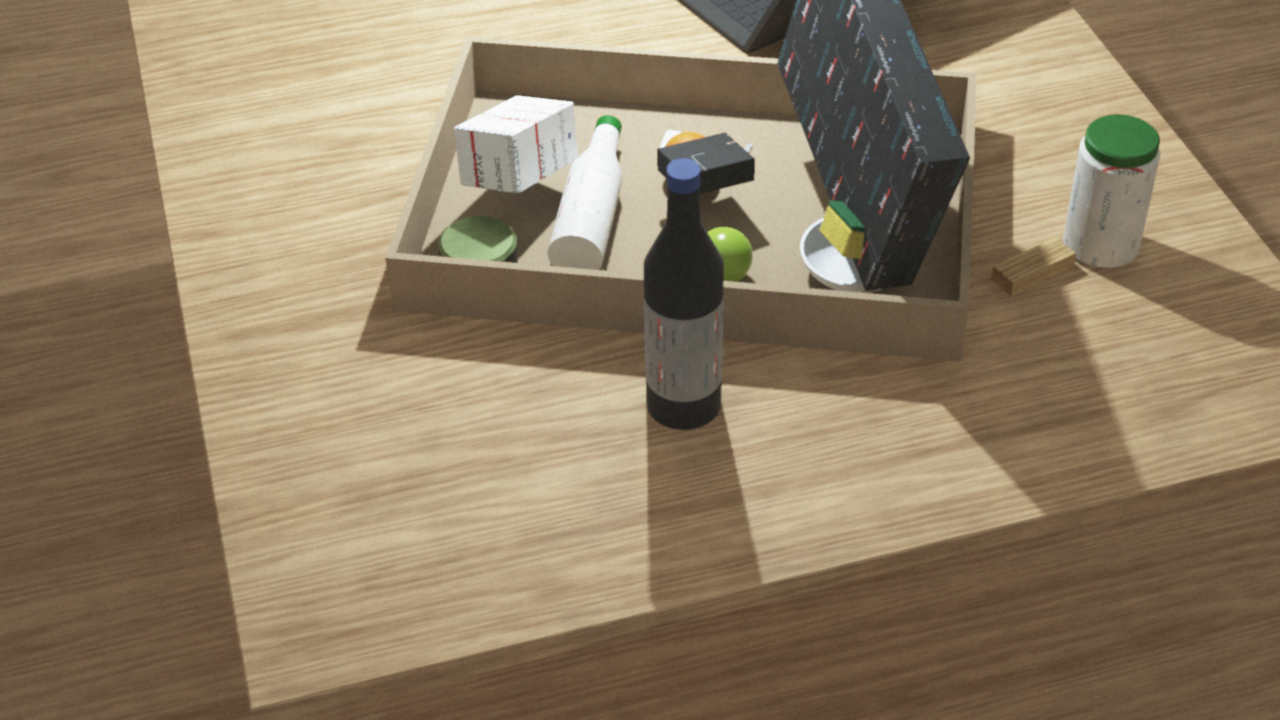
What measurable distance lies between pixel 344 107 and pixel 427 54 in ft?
0.461

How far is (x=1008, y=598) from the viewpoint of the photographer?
266.9 cm

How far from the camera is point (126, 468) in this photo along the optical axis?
287.5cm

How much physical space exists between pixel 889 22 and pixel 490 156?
1.473 feet

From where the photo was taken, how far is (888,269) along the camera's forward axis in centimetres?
194.3

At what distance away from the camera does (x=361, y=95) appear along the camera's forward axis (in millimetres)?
2289

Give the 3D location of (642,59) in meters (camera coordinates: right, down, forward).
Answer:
(0.003, -0.353, 2.218)

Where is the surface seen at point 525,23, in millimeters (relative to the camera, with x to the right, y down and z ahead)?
(-145, -426, 2392)

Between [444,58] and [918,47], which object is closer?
[918,47]

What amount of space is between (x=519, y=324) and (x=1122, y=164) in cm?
64.6

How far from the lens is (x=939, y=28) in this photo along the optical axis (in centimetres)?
236.9

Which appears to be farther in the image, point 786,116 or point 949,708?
point 949,708

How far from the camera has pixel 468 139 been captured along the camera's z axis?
2.037m

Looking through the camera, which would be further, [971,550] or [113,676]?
[113,676]

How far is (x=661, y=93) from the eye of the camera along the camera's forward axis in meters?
2.249

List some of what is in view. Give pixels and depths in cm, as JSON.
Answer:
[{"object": "jar", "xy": [1112, 190], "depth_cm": 196.3}]

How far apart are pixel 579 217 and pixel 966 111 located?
1.534 feet

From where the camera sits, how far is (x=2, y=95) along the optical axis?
3.561m
